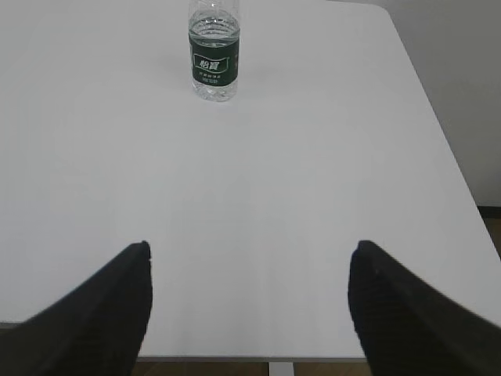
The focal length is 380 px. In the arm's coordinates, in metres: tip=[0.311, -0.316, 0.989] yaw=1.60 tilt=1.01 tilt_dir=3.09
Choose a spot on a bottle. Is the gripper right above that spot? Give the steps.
Bottle: pixel (214, 56)
Spot straight below the gripper: (211, 359)
Gap right in the picture: about -0.009 m
Gap up in the picture: about 0.313 m
Picture right, in the arm's axes = (cos(yaw), sin(yaw)) = (cos(1.60), sin(1.60)) = (-0.029, 1.000)
Picture up, in the arm's axes = (-sin(yaw), cos(yaw)) = (-1.000, -0.029)
Move = gap right * picture right + gap up * picture up = -0.009 * (-0.029, 1.000) + 0.313 * (-1.000, -0.029) = (-0.313, -0.018) m
New position = tip + move = (0.311, -0.316) + (-0.313, -0.018) = (-0.002, -0.334) m
Length of the move = sqrt((-0.313)^2 + (-0.018)^2) = 0.314 m
Lined up (within 0.02 m)? 0.314 >= 0.02, so no
